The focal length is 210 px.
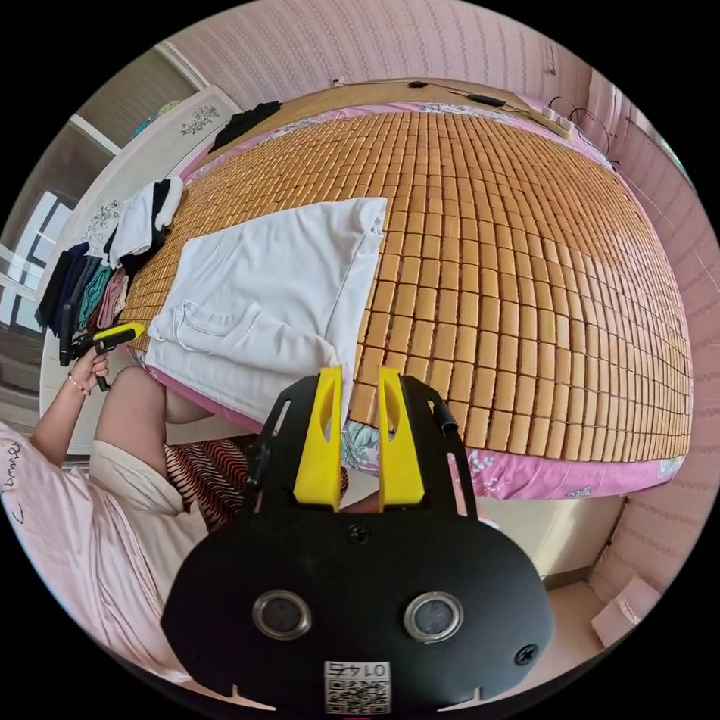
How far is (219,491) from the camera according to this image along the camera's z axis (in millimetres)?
303

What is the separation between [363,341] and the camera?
235 millimetres

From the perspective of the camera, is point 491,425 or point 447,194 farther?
point 447,194

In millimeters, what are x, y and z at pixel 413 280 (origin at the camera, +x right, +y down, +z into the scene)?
(63, -93, 234)

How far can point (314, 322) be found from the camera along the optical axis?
0.248m

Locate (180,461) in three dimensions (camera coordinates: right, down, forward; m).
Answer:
(-0.374, 0.206, 0.313)

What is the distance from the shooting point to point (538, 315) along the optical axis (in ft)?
0.624

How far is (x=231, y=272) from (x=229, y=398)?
214 mm

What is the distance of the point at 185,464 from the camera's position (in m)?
0.314

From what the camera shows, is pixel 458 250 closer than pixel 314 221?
Yes

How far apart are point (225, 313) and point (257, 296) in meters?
0.067

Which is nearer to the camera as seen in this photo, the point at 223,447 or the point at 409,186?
the point at 409,186

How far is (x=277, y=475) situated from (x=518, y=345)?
0.810ft

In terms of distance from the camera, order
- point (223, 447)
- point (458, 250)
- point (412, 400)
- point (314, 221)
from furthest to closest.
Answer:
point (223, 447)
point (314, 221)
point (458, 250)
point (412, 400)

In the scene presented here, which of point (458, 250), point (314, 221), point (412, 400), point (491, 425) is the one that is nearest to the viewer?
point (412, 400)

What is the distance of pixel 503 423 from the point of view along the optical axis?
0.588 ft

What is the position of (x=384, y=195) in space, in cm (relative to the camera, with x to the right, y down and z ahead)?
(3.9, -26.0, 27.8)

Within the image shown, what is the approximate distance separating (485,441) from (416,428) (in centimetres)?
15.5

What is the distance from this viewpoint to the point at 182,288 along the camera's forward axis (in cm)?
35.4

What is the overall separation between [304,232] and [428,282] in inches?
7.97

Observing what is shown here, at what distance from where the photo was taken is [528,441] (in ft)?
0.549

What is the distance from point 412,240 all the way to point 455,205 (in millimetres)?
99

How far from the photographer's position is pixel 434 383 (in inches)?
8.14
